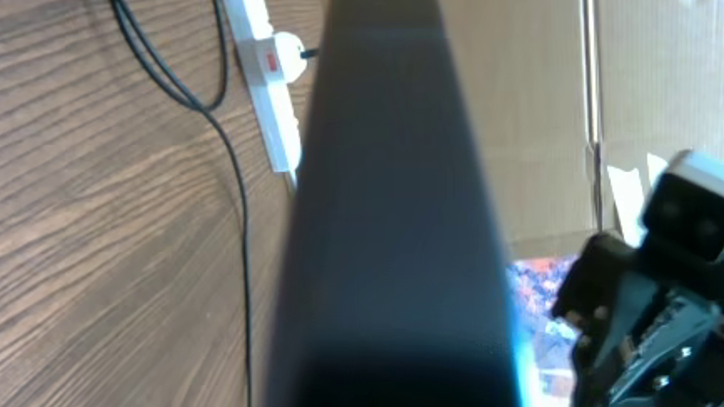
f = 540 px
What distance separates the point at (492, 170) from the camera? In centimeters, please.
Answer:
101.1
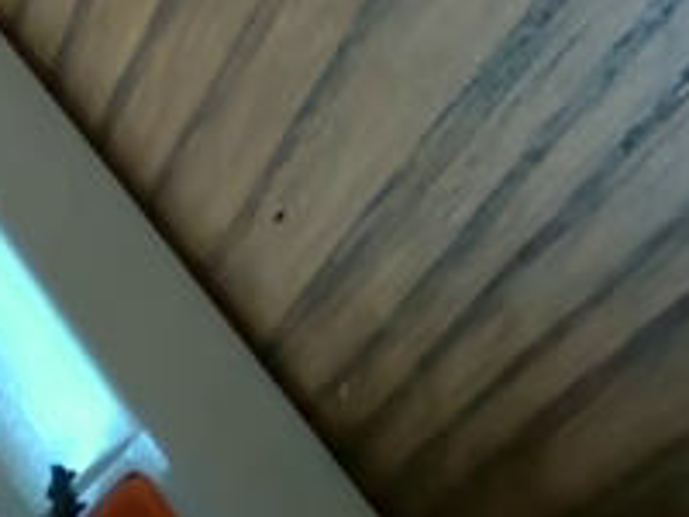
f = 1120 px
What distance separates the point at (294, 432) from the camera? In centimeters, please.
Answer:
10.8
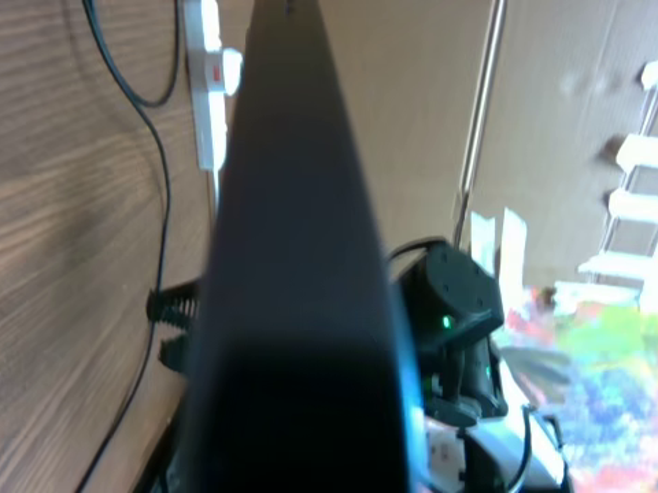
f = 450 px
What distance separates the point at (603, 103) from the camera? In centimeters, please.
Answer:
88.9
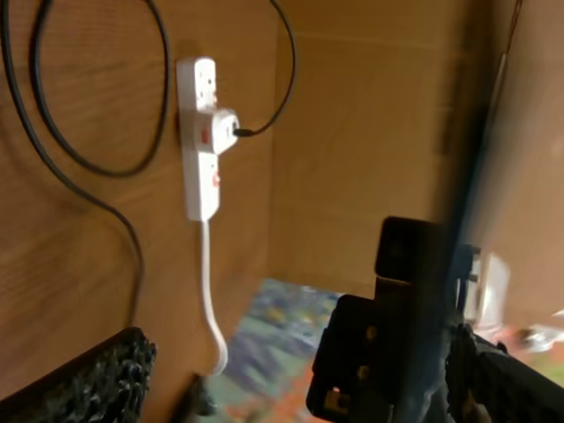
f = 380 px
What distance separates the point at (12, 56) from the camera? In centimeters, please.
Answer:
25.4
